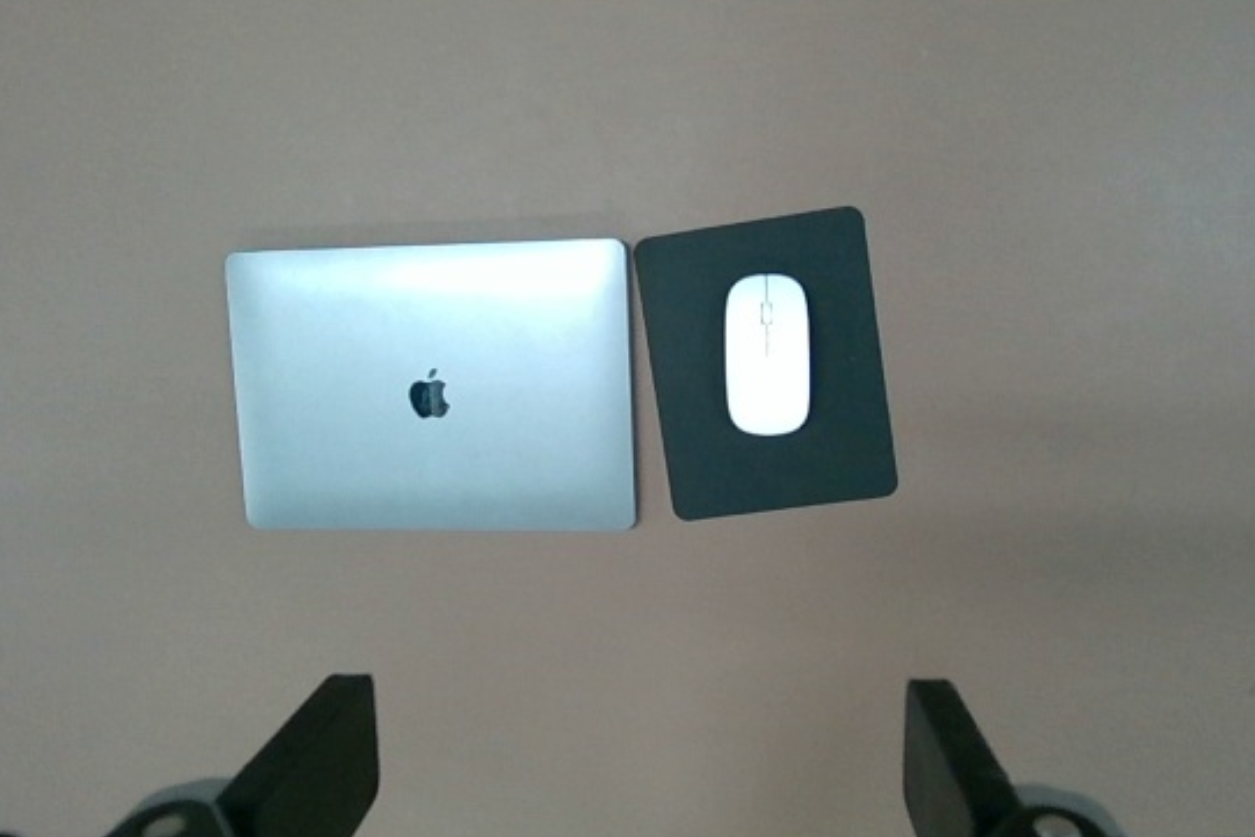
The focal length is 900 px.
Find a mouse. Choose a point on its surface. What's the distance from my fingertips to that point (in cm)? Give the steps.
Where the fingertips would meet: pixel (639, 725), depth ≈ 16.4 cm
Mouse: pixel (764, 353), depth ≈ 62.2 cm
Ahead = object depth - fingertip depth = 62.2 - 16.4 = 45.8 cm
Right of the fingertips ≈ 5.7 cm
Down from the fingertips ≈ -8.4 cm
Distance = sqrt(ahead^2 + right^2 + down^2) = sqrt(45.8^2 + 5.7^2 + (-8.4)^2) = 46.9 cm
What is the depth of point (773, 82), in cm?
62.6
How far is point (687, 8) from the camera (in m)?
0.626
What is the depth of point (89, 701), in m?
0.728
